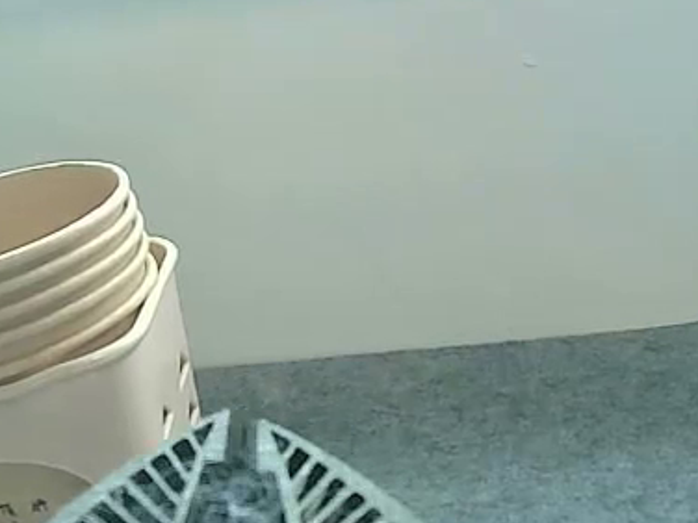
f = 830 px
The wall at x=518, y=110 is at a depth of 0.435 m.
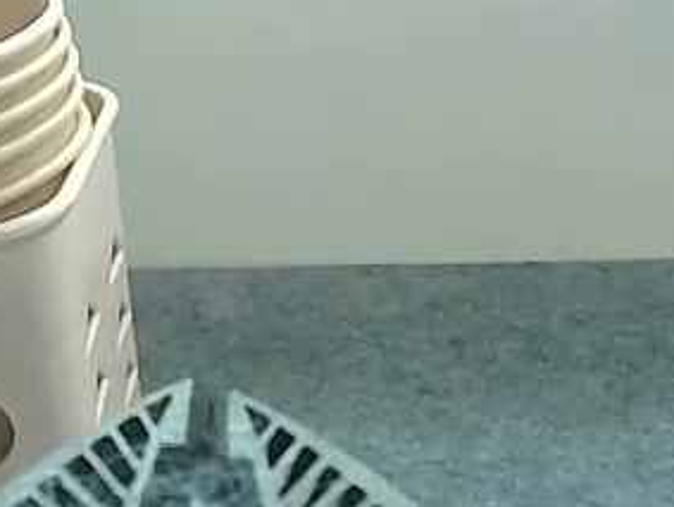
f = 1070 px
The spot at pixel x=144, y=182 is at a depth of 0.472 m.
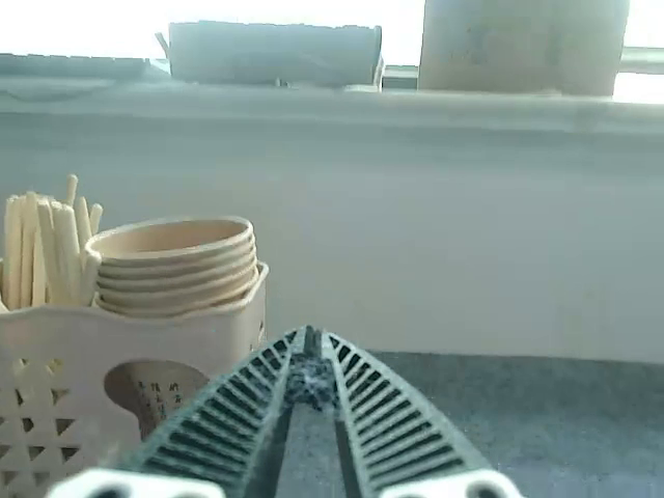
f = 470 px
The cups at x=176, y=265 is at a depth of 0.192 m.
